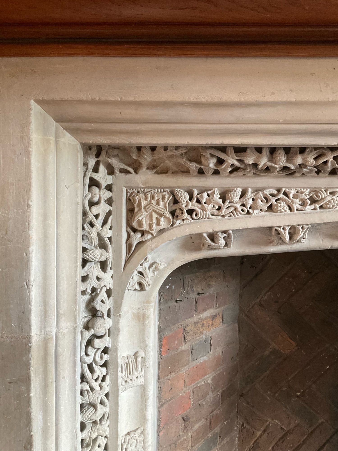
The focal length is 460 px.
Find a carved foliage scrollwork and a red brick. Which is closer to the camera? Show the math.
Carved foliage scrollwork: at (144, 274), depth: about 128.0 cm
Red brick: at (269, 407), depth: about 178.1 cm
Comparison: 128.0 < 178.1
Answer: carved foliage scrollwork
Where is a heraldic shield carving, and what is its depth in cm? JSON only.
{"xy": [150, 209], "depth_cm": 123.0}
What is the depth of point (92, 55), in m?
1.047
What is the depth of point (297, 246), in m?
1.272
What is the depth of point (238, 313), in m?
1.803
